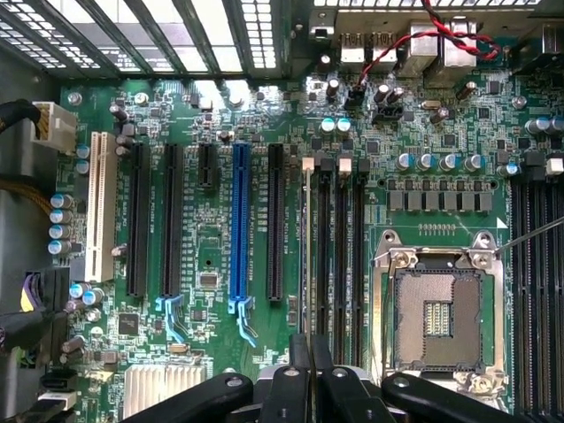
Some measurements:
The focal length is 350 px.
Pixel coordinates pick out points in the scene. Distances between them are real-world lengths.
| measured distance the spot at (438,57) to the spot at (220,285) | 177mm |
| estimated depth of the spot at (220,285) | 208mm |
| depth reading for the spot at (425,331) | 202mm |
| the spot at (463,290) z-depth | 203mm |
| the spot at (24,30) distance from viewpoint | 167mm |
